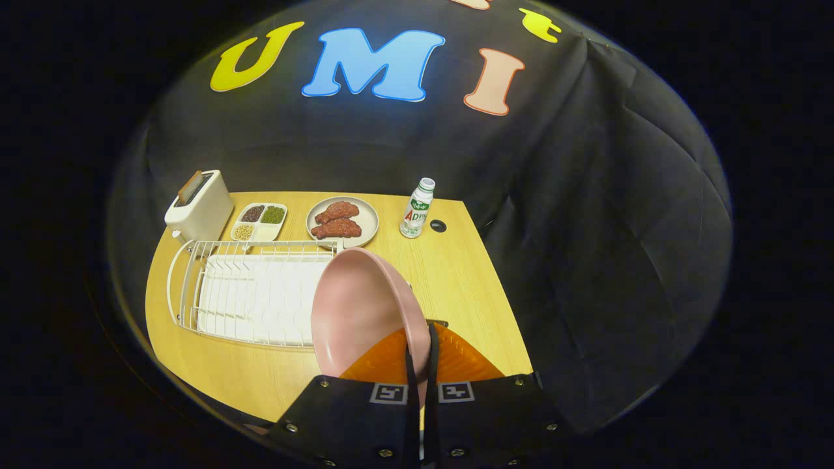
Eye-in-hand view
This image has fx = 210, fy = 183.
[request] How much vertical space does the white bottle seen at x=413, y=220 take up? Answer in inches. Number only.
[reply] 7.9
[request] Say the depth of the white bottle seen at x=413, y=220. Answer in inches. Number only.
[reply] 21.8
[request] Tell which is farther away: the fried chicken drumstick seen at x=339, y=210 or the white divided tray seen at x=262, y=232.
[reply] fried chicken drumstick
